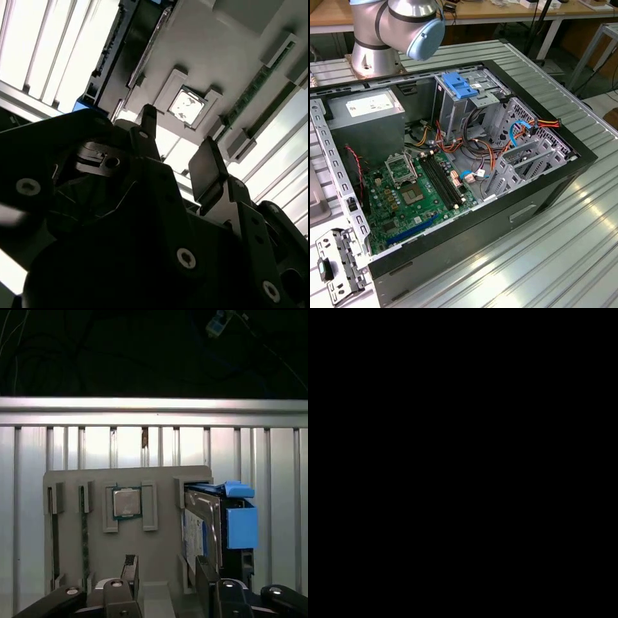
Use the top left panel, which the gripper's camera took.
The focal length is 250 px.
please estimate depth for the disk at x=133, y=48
About 5.4 in

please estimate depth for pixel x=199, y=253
About 2.7 in

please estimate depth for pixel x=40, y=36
About 11.2 in

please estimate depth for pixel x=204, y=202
About 5.0 in

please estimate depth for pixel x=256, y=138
About 12.6 in

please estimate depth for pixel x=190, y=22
About 10.1 in

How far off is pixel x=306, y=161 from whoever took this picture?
About 13.5 in

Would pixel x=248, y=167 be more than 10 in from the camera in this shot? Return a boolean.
True

